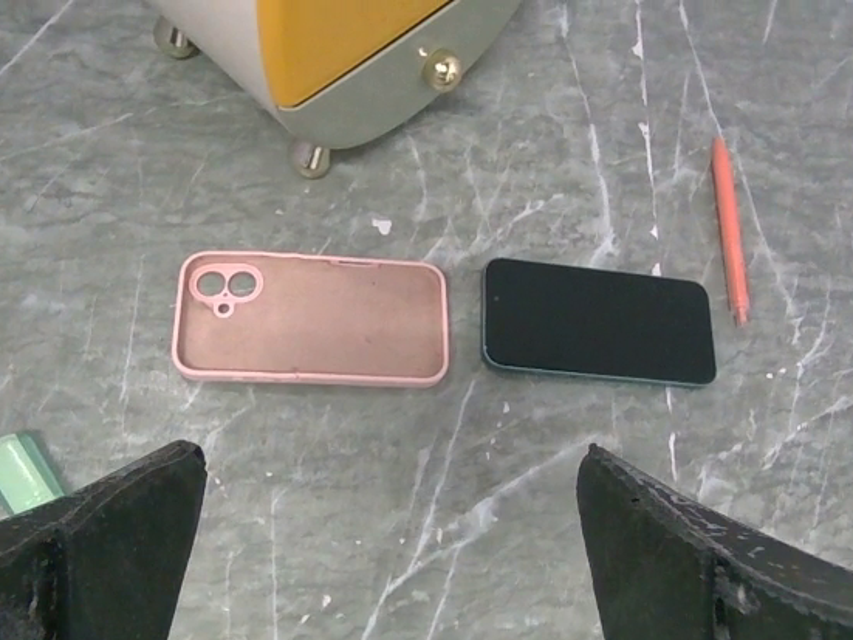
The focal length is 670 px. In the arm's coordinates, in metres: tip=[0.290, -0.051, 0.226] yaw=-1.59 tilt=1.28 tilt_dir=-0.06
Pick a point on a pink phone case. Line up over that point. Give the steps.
Pink phone case: at (288, 318)
Spot straight below the gripper: (340, 565)
Error right in the picture ≈ -0.038 m
Error up in the picture ≈ 0.134 m
Picture right, in the arm's axes = (cos(yaw), sin(yaw)) = (cos(-1.59), sin(-1.59)) = (-0.019, -1.000)
Picture up, in the arm's axes = (-sin(yaw), cos(yaw)) = (1.000, -0.019)
Move = error right × picture right + error up × picture up = -0.038 × (-0.019, -1.000) + 0.134 × (1.000, -0.019) = (0.135, 0.035) m
Goal = tip + move = (0.290, -0.051) + (0.135, 0.035) = (0.425, -0.016) m
Distance to move = √(0.135² + 0.035²) = 0.139 m
Lined up before the move (within 0.02 m)? 0.139 ≥ 0.02, so no
